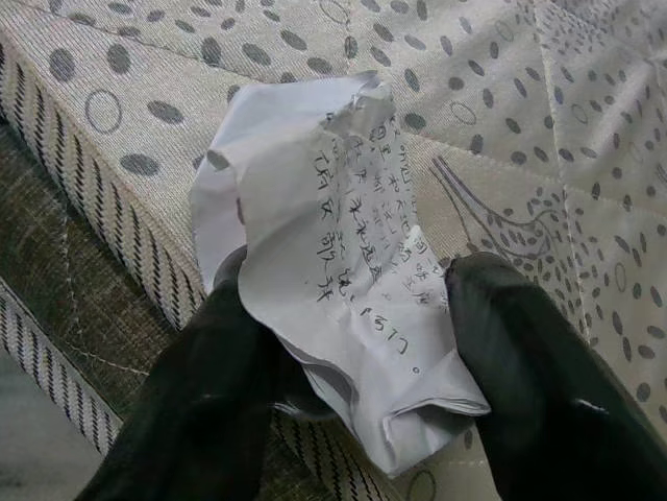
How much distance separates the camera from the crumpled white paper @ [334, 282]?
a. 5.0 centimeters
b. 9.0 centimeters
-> b. 9.0 centimeters
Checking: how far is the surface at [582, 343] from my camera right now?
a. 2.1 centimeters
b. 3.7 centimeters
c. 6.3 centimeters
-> c. 6.3 centimeters
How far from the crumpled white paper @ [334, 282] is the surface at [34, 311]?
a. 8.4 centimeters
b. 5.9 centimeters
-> a. 8.4 centimeters
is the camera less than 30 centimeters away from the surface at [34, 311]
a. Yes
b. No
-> a. Yes
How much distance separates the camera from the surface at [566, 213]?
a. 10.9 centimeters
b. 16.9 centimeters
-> b. 16.9 centimeters
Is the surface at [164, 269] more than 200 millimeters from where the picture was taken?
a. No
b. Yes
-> a. No
